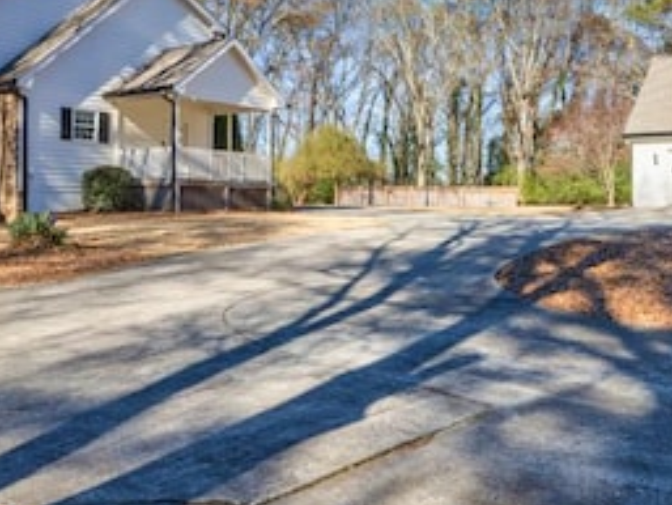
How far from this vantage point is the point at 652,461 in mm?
4034

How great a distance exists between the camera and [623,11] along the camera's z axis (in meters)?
34.5

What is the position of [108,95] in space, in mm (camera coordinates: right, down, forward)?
(-6089, -4252, 20305)

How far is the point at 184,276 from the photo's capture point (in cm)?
1017

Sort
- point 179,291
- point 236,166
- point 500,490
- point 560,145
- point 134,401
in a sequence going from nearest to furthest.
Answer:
point 500,490, point 134,401, point 179,291, point 236,166, point 560,145

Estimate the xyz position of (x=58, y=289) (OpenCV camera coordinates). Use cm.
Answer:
(-340, 43, 941)

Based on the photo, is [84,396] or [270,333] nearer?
[84,396]

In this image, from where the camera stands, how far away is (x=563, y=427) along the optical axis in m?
4.57

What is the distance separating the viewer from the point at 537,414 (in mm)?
4805

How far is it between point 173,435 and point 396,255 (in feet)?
24.6

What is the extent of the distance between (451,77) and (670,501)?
35175 millimetres

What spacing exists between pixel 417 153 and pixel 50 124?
84.6 ft

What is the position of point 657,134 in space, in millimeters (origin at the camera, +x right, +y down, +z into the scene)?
(11003, -4058, 25492)

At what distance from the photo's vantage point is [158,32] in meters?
21.9

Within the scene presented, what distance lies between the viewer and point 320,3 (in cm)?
3594

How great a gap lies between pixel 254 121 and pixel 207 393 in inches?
1344

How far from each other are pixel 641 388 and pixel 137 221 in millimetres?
13666

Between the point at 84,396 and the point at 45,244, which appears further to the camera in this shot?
the point at 45,244

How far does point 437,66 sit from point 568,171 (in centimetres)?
895

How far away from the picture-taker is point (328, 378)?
5586mm

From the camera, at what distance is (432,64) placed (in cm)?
3710

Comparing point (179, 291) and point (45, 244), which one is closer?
point (179, 291)

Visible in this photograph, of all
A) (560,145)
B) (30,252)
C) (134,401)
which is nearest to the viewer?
(134,401)
